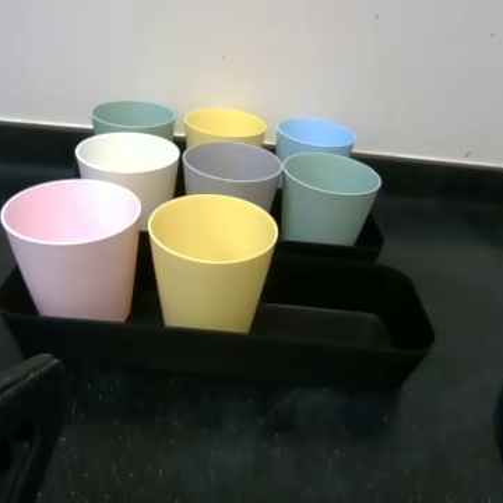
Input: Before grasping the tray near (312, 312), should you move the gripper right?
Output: Yes
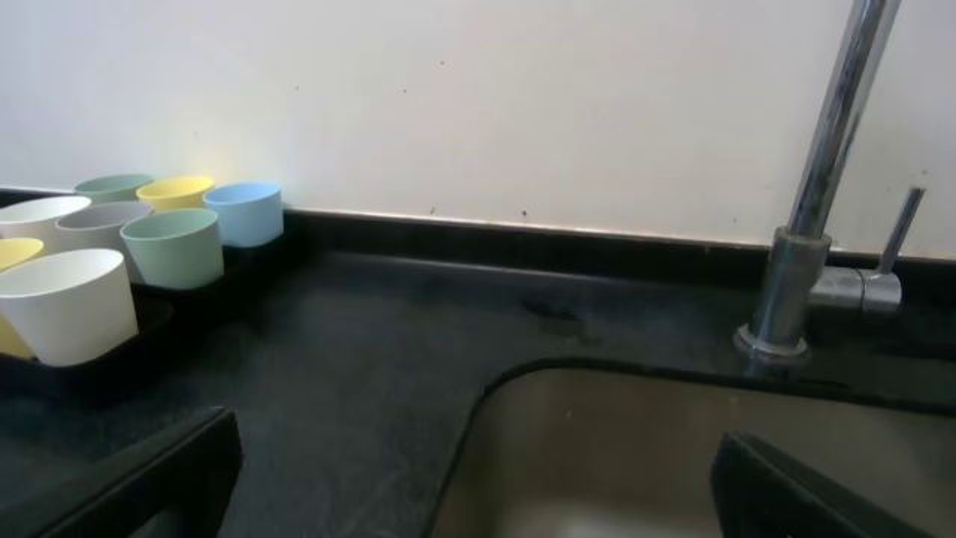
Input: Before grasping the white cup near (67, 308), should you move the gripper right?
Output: No
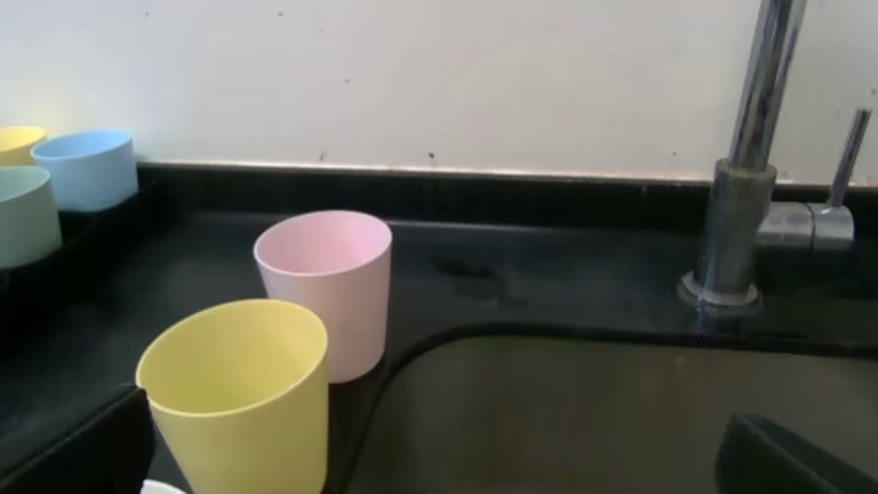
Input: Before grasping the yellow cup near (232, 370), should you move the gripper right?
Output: No
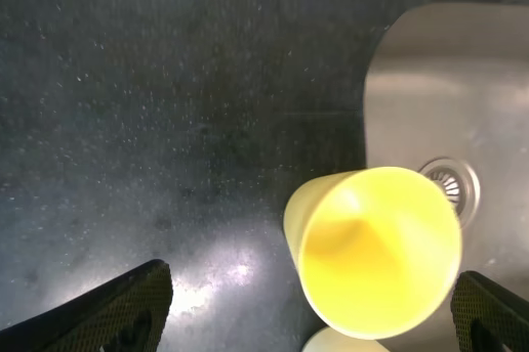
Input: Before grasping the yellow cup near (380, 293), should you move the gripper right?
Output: Yes
